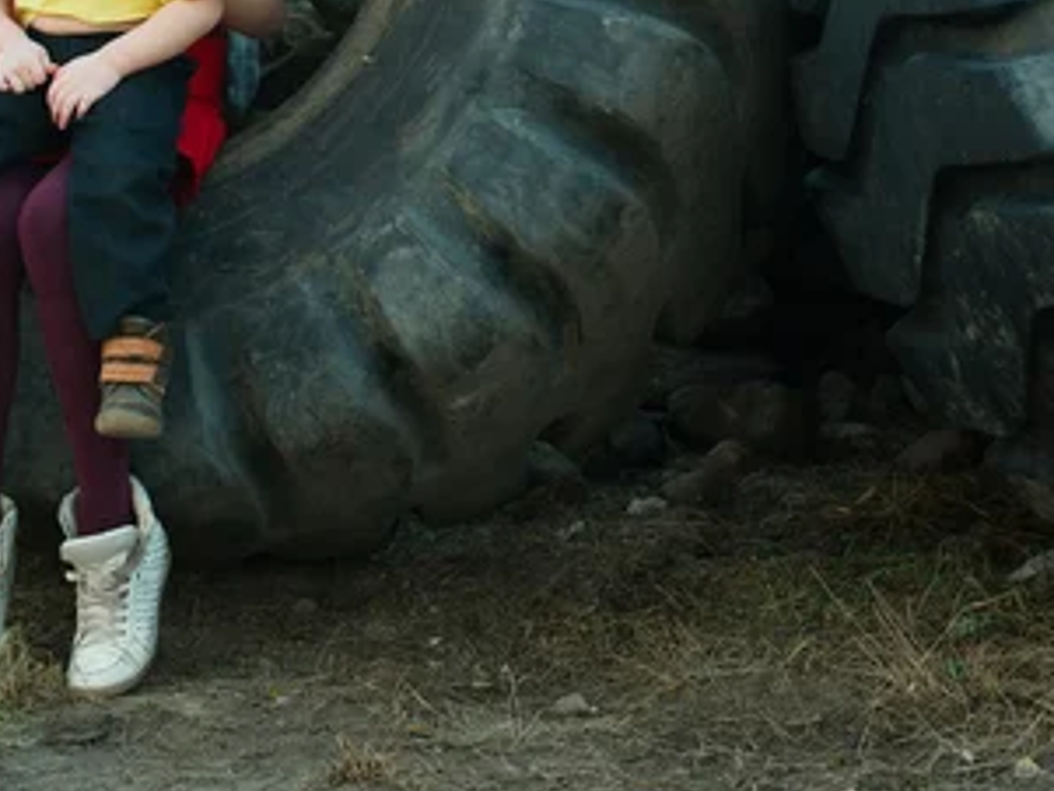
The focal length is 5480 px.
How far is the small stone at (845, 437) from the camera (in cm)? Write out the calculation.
Edges: (819, 441), (878, 436)
Actual span ≈ 9.3 cm
Span in the image = sqrt((878 - 819)^2 + (441 - 436)^2) = 59 px
Distance = focal length * actual span / span in the image = 5480 * 9.3 / 59 = 863.8 cm
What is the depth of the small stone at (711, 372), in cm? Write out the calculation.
Edges: (645, 399), (778, 367)
Actual span ≈ 22.6 cm
Span in the image = sqrt((778 - 645)^2 + (399 - 367)^2) = 137 px
Distance = focal length * actual span / span in the image = 5480 * 22.6 / 137 = 904.0 cm
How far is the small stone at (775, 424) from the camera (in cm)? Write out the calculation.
Edges: (725, 418), (814, 418)
Actual span ≈ 13.8 cm
Span in the image = 814 - 725 = 89 px
Distance = focal length * actual span / span in the image = 5480 * 13.8 / 89 = 849.7 cm
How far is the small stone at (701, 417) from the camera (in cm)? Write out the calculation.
Edges: (700, 383), (700, 449)
Actual span ≈ 10.4 cm
Span in the image = 449 - 383 = 66 px
Distance = focal length * actual span / span in the image = 5480 * 10.4 / 66 = 863.5 cm
